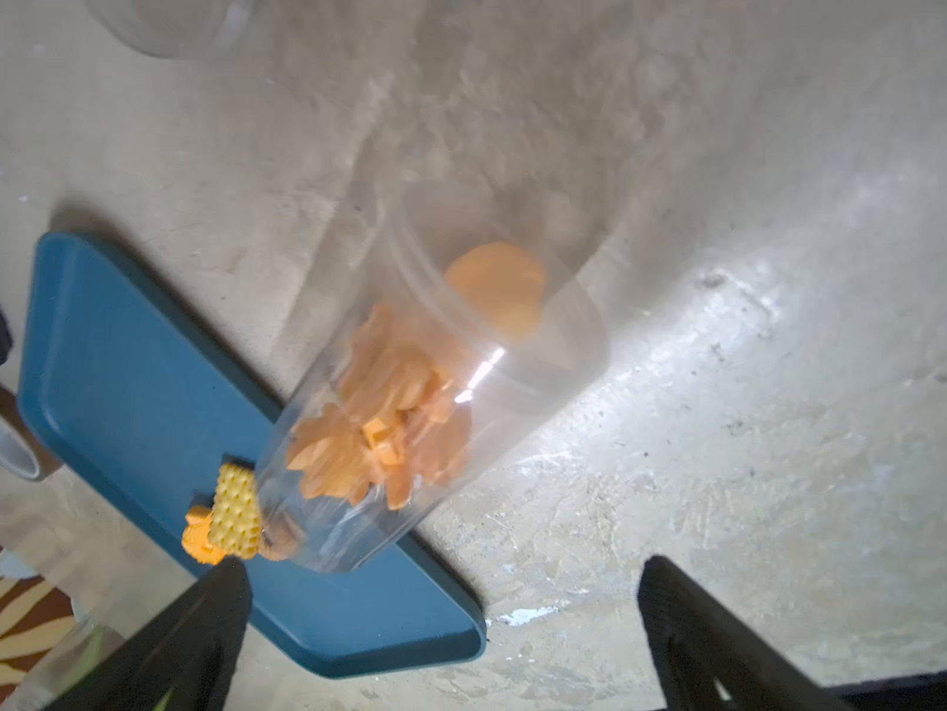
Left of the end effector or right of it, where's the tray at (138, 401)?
left
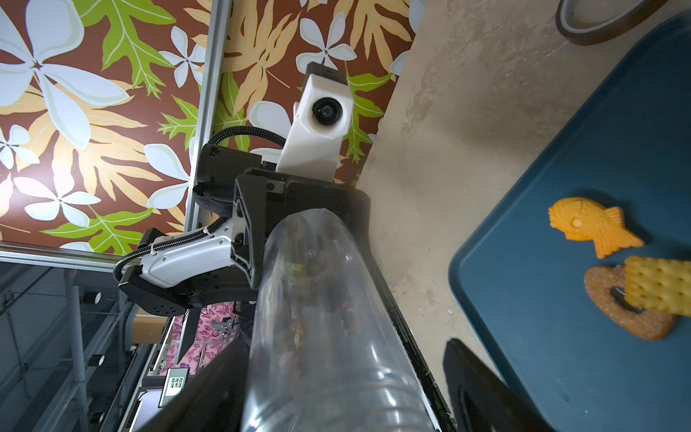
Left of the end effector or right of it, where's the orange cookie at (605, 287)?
right
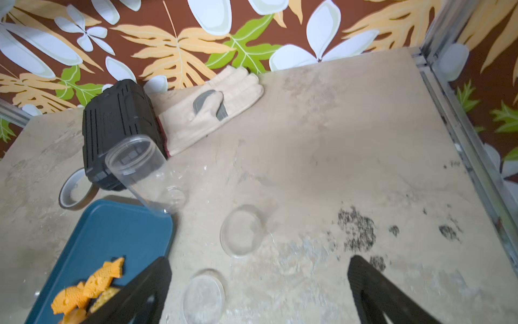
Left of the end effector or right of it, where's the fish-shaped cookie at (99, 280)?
left
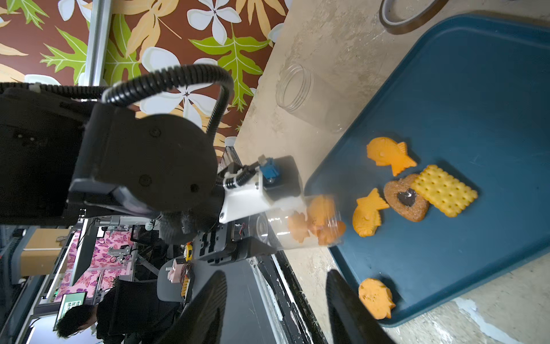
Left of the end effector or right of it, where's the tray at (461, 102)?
right
